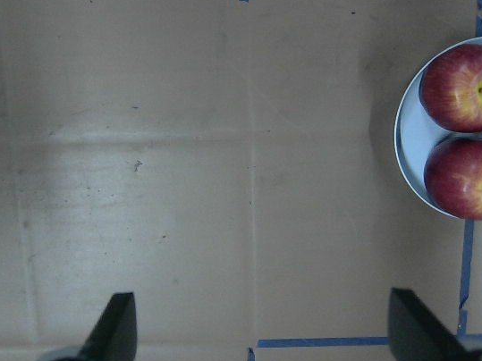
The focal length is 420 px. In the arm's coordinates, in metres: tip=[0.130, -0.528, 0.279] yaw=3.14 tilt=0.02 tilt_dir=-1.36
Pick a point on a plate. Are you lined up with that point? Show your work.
Plate: pixel (406, 128)
Where the gripper would land: (243, 185)
Offset right in the picture ≈ 0.163 m
Offset up in the picture ≈ 0.055 m
Picture right, in the arm's axes = (cos(yaw), sin(yaw)) = (cos(3.14), sin(3.14)) = (-1.000, 0.002)
Picture up, in the arm's axes = (-sin(yaw), cos(yaw)) = (-0.002, -1.000)
Move = offset right × picture right + offset up × picture up = 0.163 × (-1.000, 0.002) + 0.055 × (-0.002, -1.000) = (-0.163, -0.055) m
Target = tip + move = (0.130, -0.528) + (-0.163, -0.055) = (-0.033, -0.583) m
Length of the move = √((-0.163)² + (-0.055)²) = 0.172 m
Lined up (within 0.02 m)? 0.172 ≥ 0.02, so no
